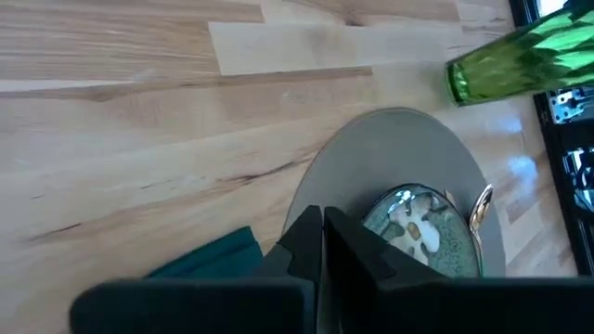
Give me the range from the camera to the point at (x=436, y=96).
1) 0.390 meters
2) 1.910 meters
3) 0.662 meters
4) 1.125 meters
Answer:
1
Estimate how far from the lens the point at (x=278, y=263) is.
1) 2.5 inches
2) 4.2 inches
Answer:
1
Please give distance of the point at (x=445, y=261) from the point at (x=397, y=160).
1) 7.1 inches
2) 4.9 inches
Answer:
2
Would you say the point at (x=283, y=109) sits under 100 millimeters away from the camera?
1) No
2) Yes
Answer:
1
